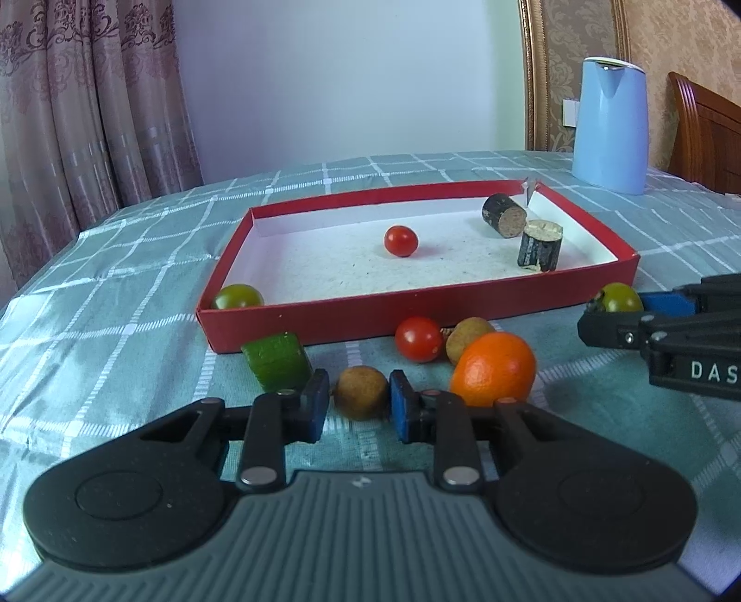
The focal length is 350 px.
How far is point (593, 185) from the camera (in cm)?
46.2
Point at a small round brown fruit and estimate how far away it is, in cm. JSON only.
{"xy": [360, 391], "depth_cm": 14.1}
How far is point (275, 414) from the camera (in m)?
0.088
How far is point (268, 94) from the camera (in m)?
1.036
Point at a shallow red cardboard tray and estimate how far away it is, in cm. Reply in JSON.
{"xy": [371, 315], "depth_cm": 19.2}
